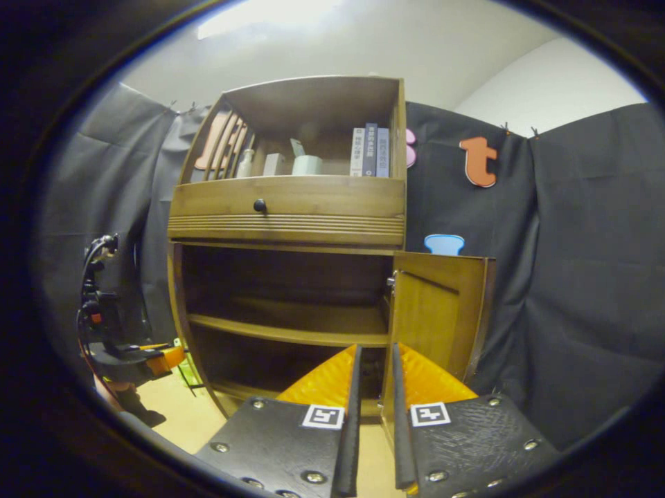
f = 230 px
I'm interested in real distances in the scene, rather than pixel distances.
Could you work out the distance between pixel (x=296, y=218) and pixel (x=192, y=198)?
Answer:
approx. 0.263m
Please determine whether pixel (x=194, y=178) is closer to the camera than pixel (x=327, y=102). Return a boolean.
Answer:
false
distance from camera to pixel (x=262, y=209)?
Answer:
approx. 0.390m
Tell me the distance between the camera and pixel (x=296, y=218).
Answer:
approx. 0.396m
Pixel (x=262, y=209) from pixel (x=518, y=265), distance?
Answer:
approx. 0.849m
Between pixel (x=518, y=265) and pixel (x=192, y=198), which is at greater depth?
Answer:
pixel (x=518, y=265)
